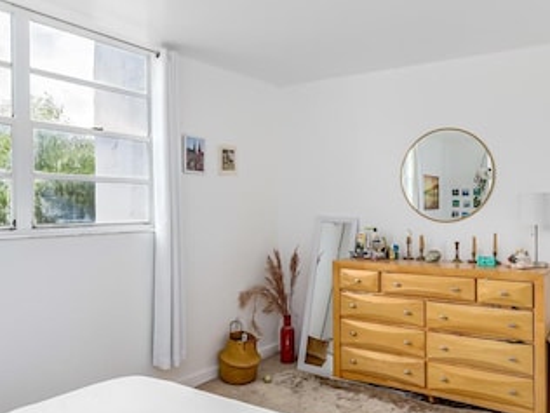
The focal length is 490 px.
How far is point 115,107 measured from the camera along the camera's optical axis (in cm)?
353

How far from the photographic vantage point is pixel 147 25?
3.28 meters

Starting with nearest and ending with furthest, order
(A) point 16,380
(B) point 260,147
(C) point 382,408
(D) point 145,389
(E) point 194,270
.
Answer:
(D) point 145,389 < (A) point 16,380 < (C) point 382,408 < (E) point 194,270 < (B) point 260,147

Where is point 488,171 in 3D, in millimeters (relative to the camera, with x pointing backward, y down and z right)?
(-3768, -272, 1682)

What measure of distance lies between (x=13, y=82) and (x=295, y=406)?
2768 millimetres

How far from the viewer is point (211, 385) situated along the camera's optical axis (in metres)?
3.88

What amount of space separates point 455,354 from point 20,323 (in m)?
2.79

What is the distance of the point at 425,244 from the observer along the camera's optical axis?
406 cm

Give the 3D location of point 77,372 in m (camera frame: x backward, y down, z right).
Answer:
(-3.14, 1.06, -1.25)

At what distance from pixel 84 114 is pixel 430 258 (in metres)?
2.76

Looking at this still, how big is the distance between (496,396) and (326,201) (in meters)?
2.18

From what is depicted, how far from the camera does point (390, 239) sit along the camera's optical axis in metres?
4.23

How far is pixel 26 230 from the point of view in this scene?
9.59ft

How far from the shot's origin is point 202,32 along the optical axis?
338cm

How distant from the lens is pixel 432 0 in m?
2.81

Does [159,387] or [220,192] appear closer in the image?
[159,387]

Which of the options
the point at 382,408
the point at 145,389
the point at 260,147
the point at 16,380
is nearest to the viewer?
the point at 145,389

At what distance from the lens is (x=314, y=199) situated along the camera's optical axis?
4.68 metres

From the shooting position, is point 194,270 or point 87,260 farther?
point 194,270

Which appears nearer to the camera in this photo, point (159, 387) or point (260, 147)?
point (159, 387)

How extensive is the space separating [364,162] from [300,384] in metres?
1.99

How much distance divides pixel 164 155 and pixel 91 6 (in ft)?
3.50

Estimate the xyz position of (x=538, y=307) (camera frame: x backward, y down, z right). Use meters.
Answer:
(-3.03, 0.64, 1.69)
